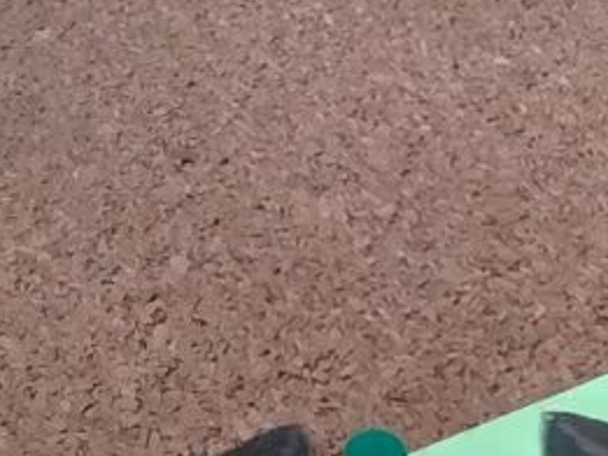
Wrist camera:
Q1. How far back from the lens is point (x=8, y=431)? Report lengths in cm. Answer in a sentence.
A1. The distance between the lens and point (x=8, y=431) is 12 cm.

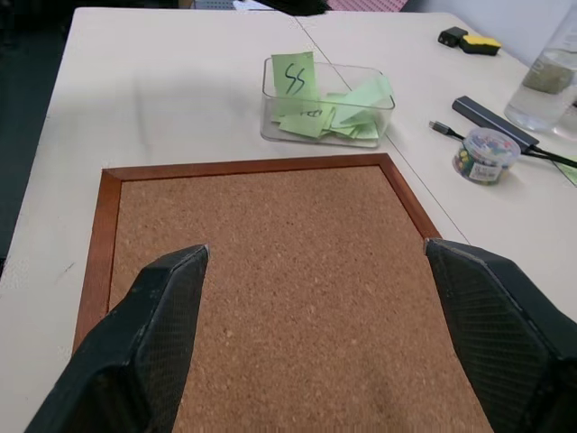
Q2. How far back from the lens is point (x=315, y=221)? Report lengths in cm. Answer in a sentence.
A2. The distance between the lens and point (x=315, y=221) is 31 cm.

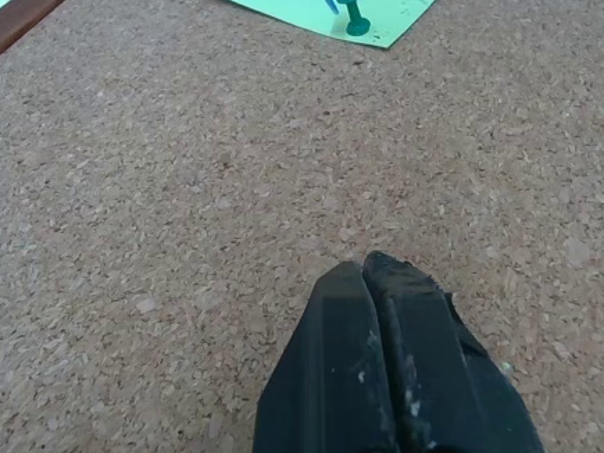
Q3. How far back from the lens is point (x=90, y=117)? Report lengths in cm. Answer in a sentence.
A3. The distance between the lens and point (x=90, y=117) is 15 cm.

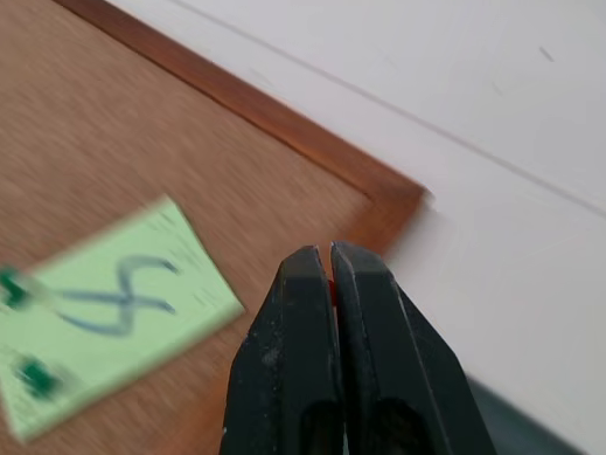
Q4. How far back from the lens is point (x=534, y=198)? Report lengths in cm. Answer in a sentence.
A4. The distance between the lens and point (x=534, y=198) is 20 cm.

